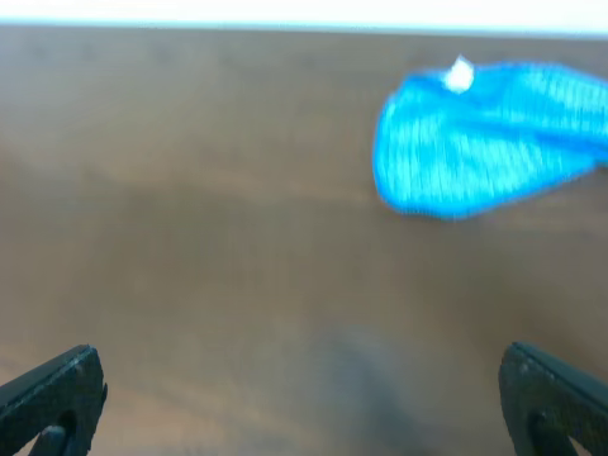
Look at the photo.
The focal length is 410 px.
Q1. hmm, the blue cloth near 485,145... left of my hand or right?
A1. right

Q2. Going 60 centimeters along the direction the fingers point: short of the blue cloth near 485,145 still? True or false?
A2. False

